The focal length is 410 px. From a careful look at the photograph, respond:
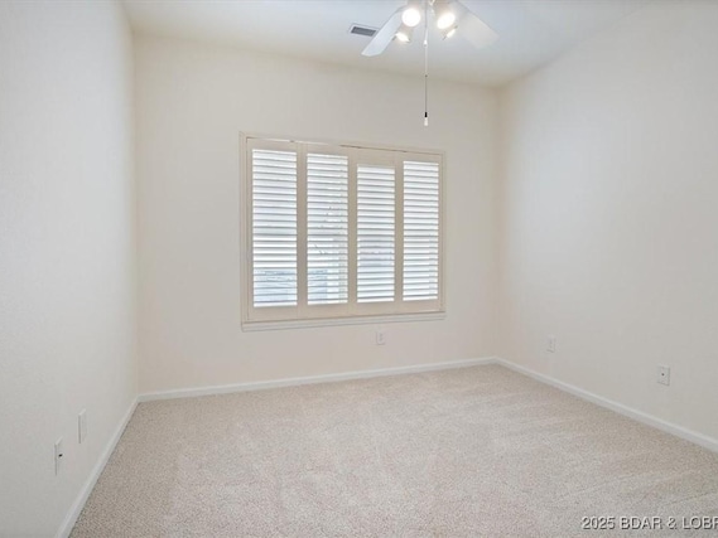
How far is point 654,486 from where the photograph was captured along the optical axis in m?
1.99

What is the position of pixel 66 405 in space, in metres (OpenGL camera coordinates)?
(-1.23, -0.57, -1.71)

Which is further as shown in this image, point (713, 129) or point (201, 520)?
point (713, 129)

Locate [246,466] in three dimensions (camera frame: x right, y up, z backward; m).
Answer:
(-0.60, -1.06, -2.19)

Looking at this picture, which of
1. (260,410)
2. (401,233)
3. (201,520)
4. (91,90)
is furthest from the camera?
(401,233)

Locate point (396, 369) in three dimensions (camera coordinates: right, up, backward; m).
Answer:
(0.36, -0.95, -3.84)

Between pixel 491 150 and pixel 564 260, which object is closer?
pixel 564 260

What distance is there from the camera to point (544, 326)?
3634 millimetres

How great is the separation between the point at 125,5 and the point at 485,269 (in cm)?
363

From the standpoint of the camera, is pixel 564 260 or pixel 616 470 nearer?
pixel 616 470

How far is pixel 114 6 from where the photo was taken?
8.15 ft

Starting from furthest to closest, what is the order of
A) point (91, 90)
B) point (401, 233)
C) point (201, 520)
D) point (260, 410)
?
point (401, 233) > point (260, 410) > point (91, 90) > point (201, 520)

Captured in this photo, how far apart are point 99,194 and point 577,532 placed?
2783 millimetres

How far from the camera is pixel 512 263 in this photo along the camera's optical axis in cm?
401

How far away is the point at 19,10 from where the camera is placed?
1.34 meters

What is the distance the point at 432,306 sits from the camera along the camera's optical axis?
3.97 metres

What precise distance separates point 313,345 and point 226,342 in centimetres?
73

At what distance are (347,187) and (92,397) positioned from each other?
243 cm

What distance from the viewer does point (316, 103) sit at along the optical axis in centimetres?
351

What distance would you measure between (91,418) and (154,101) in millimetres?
2301

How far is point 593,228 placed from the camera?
3.14m

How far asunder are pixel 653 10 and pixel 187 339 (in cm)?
403

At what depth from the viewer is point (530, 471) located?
2.13 m
